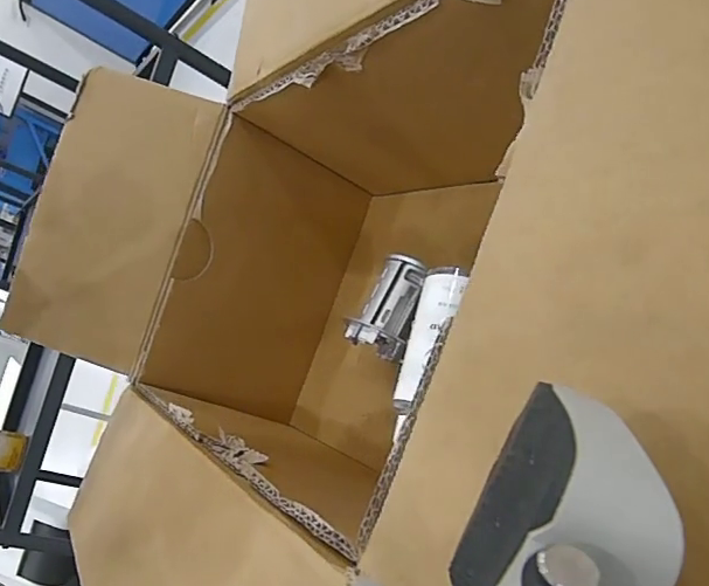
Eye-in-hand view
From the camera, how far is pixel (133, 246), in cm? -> 42.9 cm
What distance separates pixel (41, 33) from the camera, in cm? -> 345.1 cm
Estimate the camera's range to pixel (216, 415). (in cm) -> 39.1 cm
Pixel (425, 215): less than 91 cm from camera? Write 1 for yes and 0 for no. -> 1
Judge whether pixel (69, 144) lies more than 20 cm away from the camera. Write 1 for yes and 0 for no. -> 1
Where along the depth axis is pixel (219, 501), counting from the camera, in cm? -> 24.5 cm
